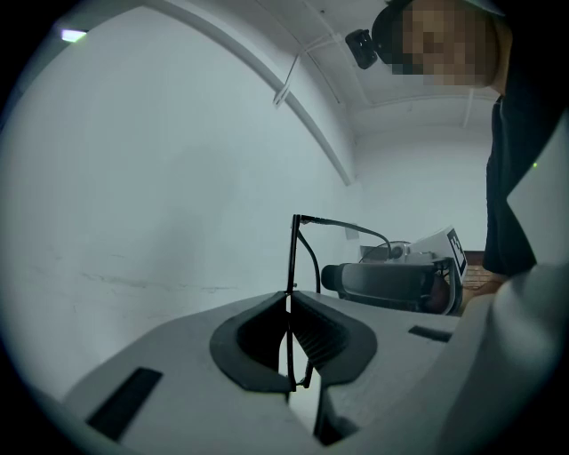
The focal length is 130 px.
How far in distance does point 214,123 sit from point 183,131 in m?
0.124

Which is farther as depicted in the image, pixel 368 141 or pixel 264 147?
pixel 368 141

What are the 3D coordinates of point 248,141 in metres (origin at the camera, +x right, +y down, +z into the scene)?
(-0.157, -0.367, 0.516)

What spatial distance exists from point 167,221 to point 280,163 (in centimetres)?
56.5

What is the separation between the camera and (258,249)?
1.866ft

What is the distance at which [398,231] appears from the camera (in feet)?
4.002

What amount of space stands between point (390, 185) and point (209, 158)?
1876 millimetres

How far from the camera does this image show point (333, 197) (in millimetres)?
1205

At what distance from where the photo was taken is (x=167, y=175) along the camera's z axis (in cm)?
30.8

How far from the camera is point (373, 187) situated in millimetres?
1492

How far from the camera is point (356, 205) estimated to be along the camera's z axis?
4.809ft

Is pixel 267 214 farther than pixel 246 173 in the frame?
Yes

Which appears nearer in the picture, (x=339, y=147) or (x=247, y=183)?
(x=247, y=183)

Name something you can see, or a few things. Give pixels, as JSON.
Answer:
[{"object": "glasses", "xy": [348, 226]}]

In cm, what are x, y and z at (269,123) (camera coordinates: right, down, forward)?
(-7.9, -54.3, 60.1)

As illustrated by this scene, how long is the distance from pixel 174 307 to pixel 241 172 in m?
0.533

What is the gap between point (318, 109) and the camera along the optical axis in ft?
2.959

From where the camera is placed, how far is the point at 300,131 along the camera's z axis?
0.803m
